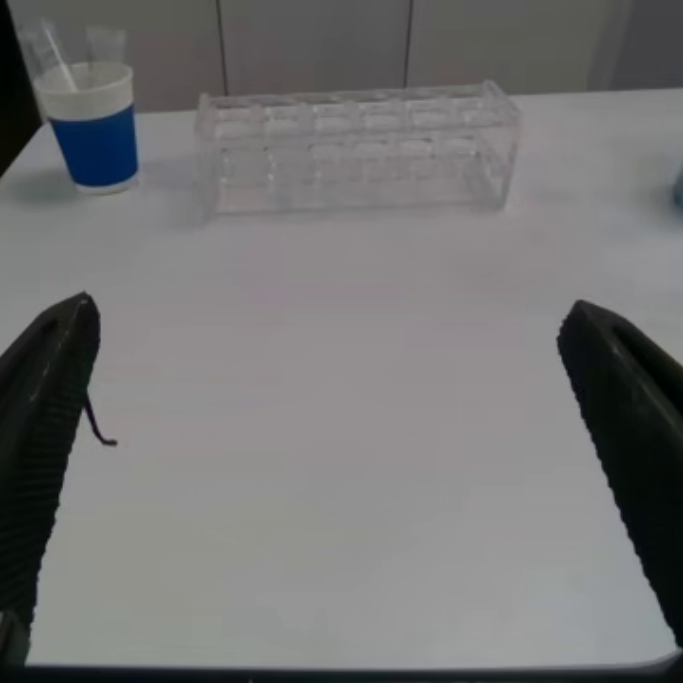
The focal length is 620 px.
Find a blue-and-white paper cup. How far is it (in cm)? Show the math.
Pixel: (90, 112)
Edge pixels: (82, 62), (90, 193)
Apparent size = √((90 - 82)² + (193 - 62)²) = 131 px
Real size ≈ 10.7 cm
Distance from the camera = focal length · real size / apparent size = 620 · 10.7 / 131 = 50.6 cm
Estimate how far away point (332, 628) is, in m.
0.244
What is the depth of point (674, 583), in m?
0.083
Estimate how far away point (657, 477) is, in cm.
8.7
